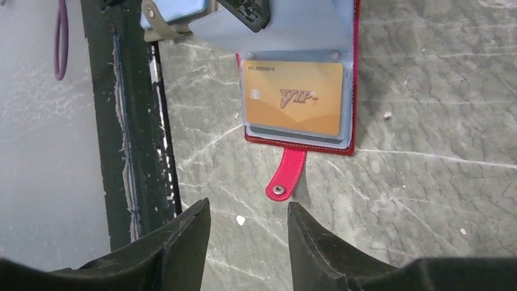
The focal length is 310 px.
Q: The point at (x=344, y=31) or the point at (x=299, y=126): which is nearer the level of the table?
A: point at (x=299, y=126)
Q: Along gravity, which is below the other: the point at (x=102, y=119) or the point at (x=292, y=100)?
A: point at (x=102, y=119)
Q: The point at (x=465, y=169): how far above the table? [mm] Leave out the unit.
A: 0
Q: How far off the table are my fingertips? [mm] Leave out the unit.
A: 129
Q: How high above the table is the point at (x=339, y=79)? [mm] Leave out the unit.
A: 33
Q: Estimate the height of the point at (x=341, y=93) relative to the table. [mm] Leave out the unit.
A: 28
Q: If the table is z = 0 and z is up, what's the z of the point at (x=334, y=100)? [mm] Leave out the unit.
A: 27
